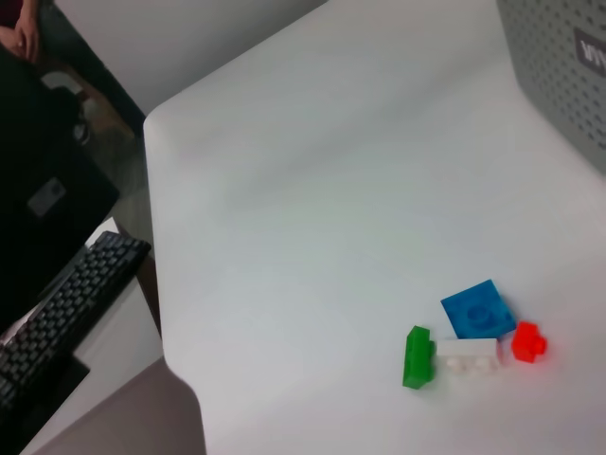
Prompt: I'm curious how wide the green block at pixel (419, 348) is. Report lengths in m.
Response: roughly 0.014 metres

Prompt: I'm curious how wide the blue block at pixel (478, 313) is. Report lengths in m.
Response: roughly 0.031 metres

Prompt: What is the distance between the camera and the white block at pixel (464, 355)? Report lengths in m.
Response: roughly 0.308 metres

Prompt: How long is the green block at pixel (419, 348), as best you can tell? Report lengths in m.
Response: roughly 0.034 metres

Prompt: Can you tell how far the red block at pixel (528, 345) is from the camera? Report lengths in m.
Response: roughly 0.297 metres

